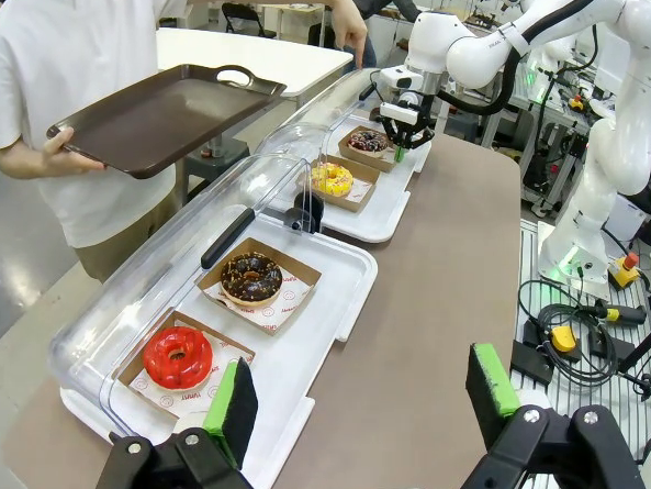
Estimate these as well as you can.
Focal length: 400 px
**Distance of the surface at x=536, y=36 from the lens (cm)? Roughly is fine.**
55 centimeters or so.

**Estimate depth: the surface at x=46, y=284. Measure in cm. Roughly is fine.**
It's 154 centimeters away.

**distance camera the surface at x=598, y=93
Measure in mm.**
Roughly 1830 millimeters from the viewpoint.

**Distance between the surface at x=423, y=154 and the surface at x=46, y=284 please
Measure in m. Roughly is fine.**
About 1.71 meters, straight-line.

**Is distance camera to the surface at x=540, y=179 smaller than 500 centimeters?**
Yes.

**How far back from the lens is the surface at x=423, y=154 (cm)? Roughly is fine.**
I'd estimate 91 centimeters.

